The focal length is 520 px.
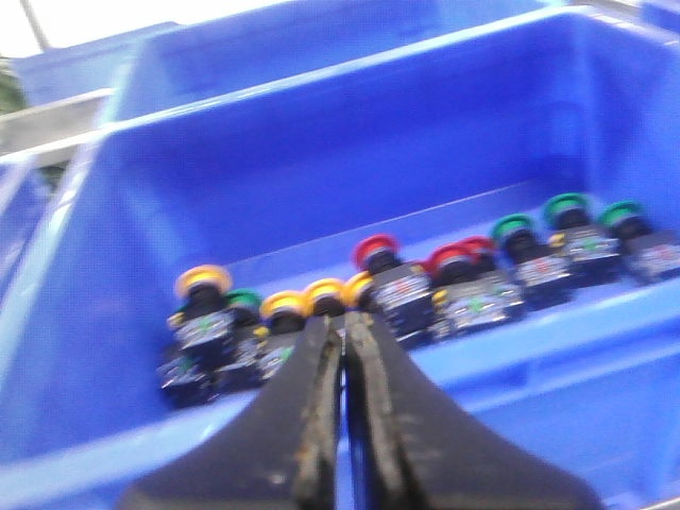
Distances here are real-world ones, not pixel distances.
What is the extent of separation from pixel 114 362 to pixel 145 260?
4.81 inches

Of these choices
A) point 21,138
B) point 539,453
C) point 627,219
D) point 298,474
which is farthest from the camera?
point 21,138

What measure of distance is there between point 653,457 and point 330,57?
635mm

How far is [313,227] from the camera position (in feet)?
1.666

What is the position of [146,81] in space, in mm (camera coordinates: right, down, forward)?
(-231, -178, 621)

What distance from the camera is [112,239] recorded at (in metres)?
0.377

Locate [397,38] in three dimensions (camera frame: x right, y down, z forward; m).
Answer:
(0.082, -0.276, 0.750)

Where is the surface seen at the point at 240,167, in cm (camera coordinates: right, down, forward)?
(-8.8, -5.6, 45.8)

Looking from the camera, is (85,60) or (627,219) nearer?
(627,219)

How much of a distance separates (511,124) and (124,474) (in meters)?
0.429

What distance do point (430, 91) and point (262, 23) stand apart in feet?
1.147

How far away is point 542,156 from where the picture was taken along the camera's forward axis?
20.18 inches

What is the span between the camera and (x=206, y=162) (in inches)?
17.69

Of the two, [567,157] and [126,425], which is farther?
[567,157]

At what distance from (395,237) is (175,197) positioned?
0.672 feet

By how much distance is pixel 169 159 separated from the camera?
1.449 ft

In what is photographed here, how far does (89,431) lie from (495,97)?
15.78 inches

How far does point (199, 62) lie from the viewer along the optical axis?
715mm

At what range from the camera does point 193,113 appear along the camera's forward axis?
426 mm

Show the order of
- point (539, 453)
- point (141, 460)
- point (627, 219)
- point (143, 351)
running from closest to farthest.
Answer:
point (141, 460) < point (539, 453) < point (143, 351) < point (627, 219)

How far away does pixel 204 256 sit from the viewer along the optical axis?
501mm

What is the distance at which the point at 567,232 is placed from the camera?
41.4cm

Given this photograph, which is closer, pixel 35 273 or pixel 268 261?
pixel 35 273
